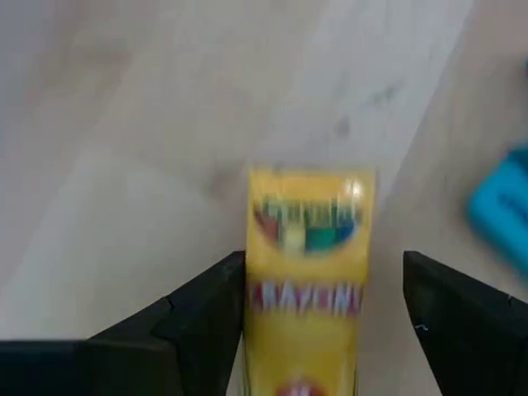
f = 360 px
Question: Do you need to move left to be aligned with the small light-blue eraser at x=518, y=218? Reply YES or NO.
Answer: NO

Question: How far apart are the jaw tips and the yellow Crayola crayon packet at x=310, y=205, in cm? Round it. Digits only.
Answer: 3

